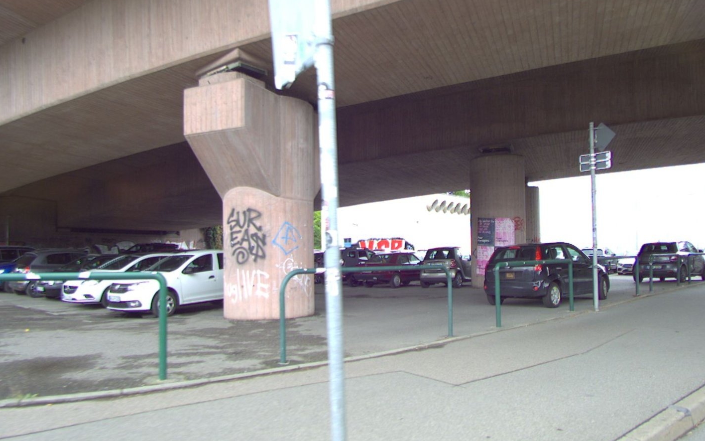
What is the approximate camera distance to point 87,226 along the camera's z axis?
4081 centimetres

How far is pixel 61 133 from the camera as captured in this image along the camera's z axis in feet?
45.5

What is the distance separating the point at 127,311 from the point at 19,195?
110ft

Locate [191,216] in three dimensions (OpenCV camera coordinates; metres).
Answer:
(-11.45, -0.31, 34.88)

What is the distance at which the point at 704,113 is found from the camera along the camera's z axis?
1628cm

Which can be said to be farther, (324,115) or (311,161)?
(311,161)

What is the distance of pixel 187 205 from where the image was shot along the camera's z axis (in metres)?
29.8

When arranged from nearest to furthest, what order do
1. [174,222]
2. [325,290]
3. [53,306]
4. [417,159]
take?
[53,306]
[325,290]
[417,159]
[174,222]

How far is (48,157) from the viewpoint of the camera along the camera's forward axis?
53.0ft

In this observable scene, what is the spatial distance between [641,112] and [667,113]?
71 cm

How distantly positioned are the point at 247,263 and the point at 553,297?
664 cm

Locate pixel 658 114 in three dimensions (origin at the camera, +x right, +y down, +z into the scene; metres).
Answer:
(9.85, -3.27, 16.38)

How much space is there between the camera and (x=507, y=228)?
58.4 feet

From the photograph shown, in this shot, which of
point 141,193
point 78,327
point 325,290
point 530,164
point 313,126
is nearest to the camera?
point 78,327

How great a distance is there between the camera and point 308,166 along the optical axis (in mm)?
10654

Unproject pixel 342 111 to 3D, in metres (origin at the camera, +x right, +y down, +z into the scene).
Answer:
(-0.05, -0.54, 2.57)

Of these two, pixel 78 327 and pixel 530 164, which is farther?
pixel 530 164

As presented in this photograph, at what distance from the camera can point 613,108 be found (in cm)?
1680

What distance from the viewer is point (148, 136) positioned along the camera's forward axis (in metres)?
14.4

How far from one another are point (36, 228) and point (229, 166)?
119 feet

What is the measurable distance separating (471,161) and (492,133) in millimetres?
1276

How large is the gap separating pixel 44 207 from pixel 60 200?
1.57m

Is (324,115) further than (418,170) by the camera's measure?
No
